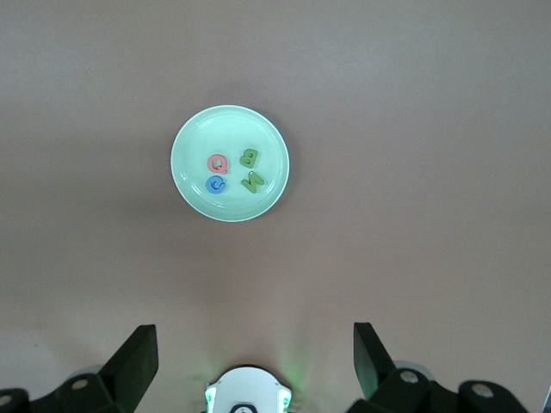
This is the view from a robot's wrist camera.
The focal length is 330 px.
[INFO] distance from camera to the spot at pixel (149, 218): 61.7 centimeters
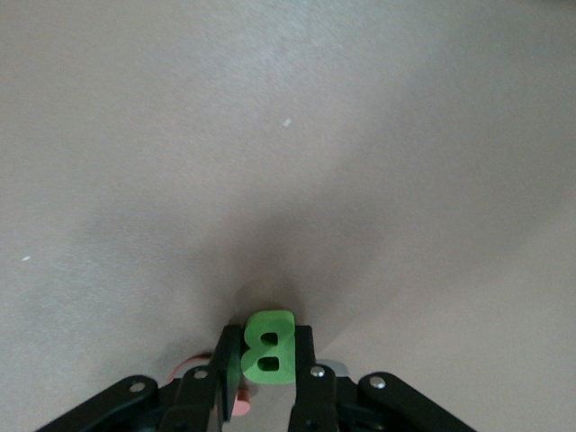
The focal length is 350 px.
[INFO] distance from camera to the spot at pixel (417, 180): 15.2 centimeters
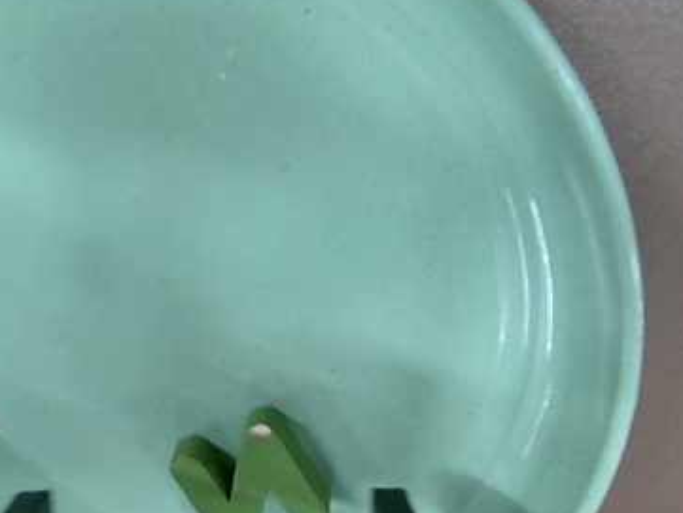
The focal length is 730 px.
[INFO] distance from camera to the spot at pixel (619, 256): 13.0 centimeters
